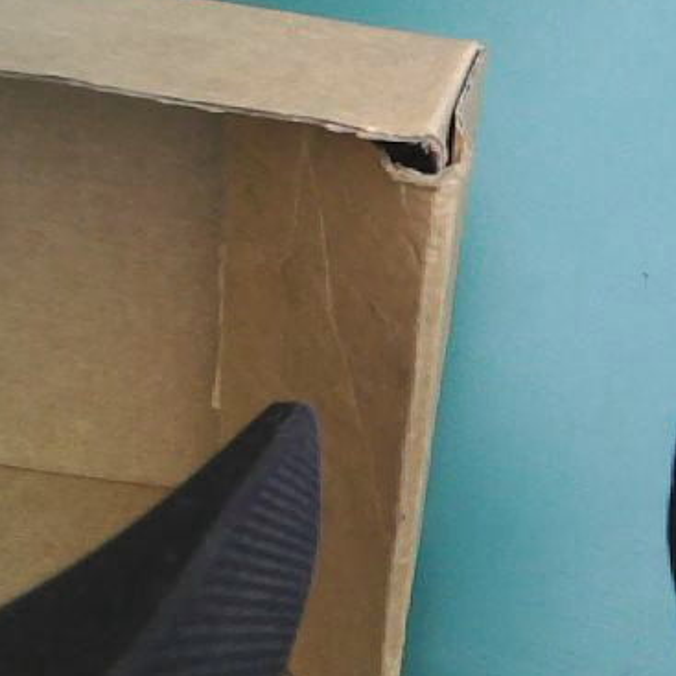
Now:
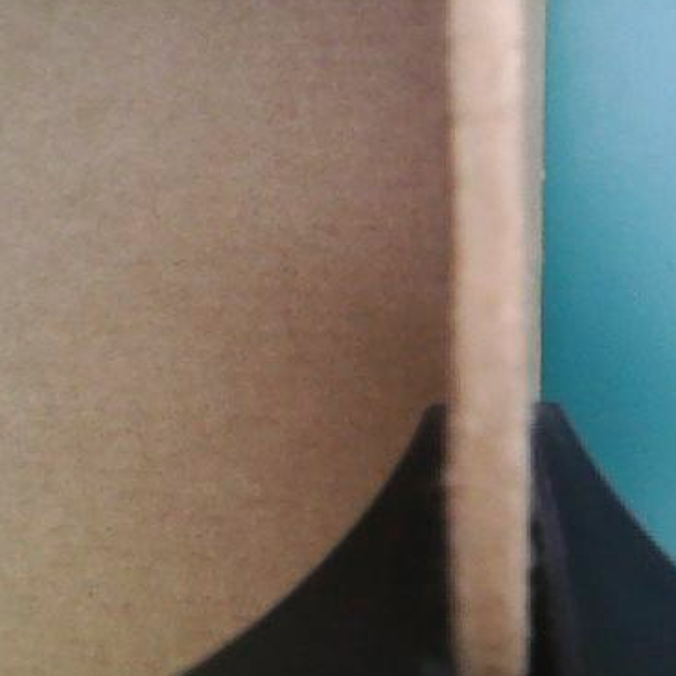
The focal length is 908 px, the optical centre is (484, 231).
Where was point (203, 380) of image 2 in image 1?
[217, 410]
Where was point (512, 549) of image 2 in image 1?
moved
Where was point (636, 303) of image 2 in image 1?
[457, 376]
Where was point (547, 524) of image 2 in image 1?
on the gripper
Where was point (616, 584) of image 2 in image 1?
on the gripper
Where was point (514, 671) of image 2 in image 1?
moved
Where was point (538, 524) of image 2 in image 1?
on the gripper
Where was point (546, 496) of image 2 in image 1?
on the gripper
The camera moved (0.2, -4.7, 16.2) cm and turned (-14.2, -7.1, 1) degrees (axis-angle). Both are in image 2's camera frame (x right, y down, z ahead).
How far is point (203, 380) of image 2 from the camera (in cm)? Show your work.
Match in image 1: (217, 410)
Lens distortion: small
Corrected for the turn = (217, 410) rotated by (14.2, 7.1, -1) degrees = (341, 184)
Shift in y = 184 - 380 = -196 px
Pixels from centre = 184 - 231 = -47 px
Depth = (focal length * move down - pixels from centre * move ahead) / shift = (908 * (-4.7) - (-47) * 16.2) / (-196) = (-4267.6 - (-761.4)) / (-196) = -3506.2 / (-196) = 17.9 cm
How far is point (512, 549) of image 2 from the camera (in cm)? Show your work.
Match in image 1: it moved, so can't triangulate
Estimated depth ≈ 7.6 cm
